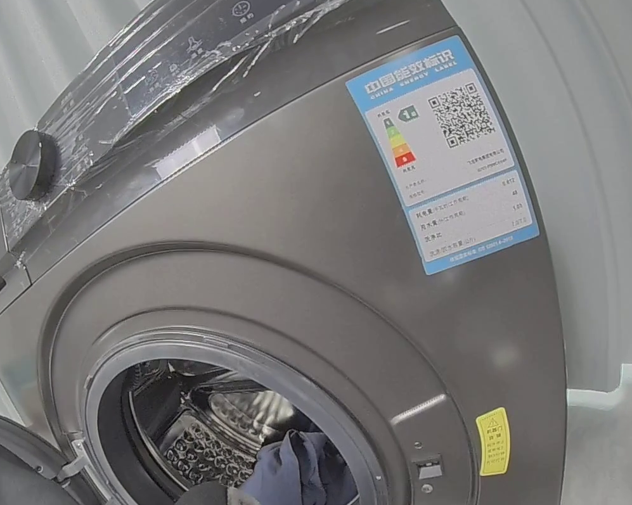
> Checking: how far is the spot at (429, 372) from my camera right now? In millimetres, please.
194 millimetres or so.
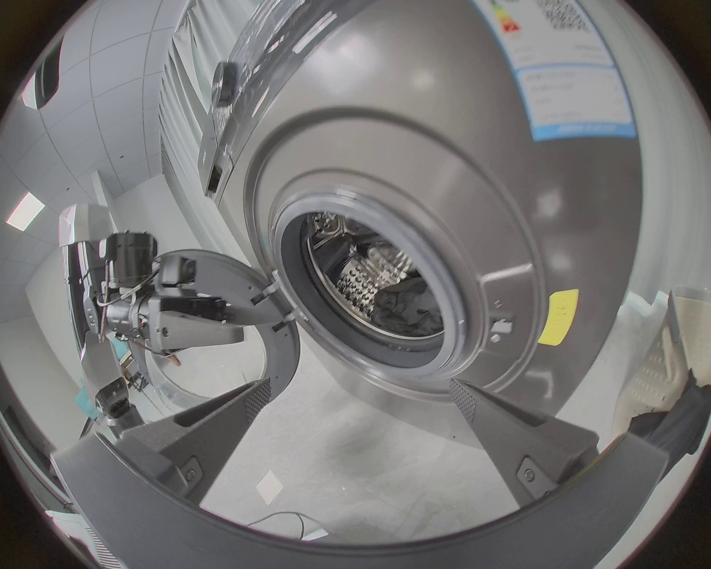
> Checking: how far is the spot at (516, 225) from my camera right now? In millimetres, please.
94 millimetres or so.
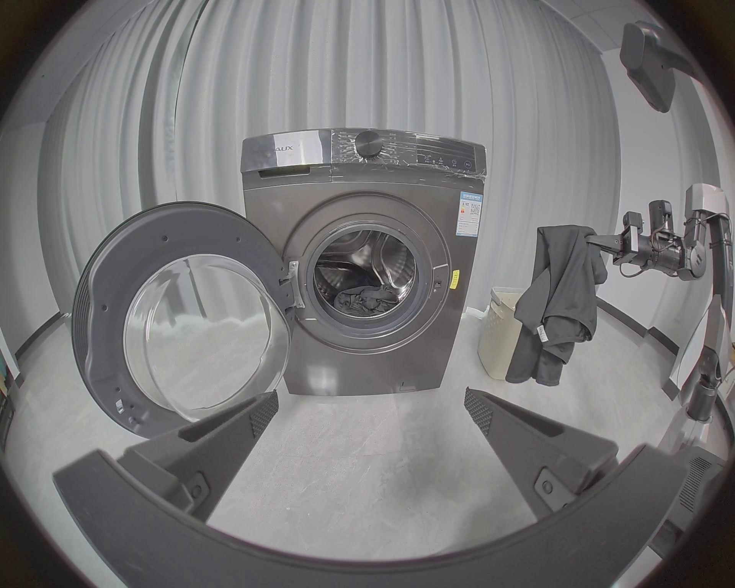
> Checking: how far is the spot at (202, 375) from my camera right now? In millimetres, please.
705 millimetres or so.
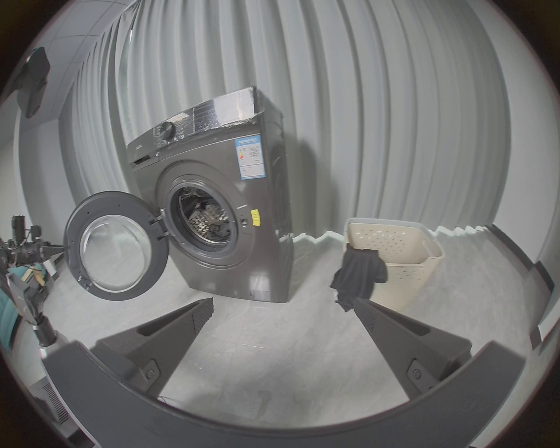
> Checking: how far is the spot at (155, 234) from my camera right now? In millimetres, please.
510 millimetres or so.
